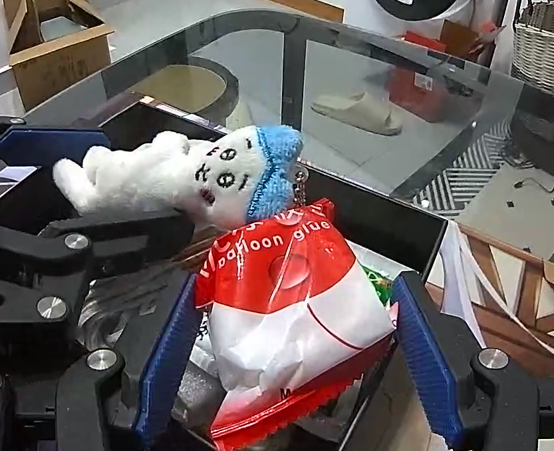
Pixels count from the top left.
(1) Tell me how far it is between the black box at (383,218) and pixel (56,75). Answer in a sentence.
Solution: The black box at (383,218) and pixel (56,75) sit about 124.5 cm from each other.
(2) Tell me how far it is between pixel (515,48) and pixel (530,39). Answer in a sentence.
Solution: Pixel (515,48) and pixel (530,39) sit about 8.7 cm from each other.
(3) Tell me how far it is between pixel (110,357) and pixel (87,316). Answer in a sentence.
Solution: Pixel (110,357) and pixel (87,316) sit about 9.0 cm from each other.
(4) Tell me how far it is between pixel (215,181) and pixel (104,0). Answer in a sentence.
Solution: Pixel (215,181) and pixel (104,0) sit about 230.9 cm from each other.
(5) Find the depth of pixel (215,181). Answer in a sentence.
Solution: The range from the camera to pixel (215,181) is 13.1 cm.
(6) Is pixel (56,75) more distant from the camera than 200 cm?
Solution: No.
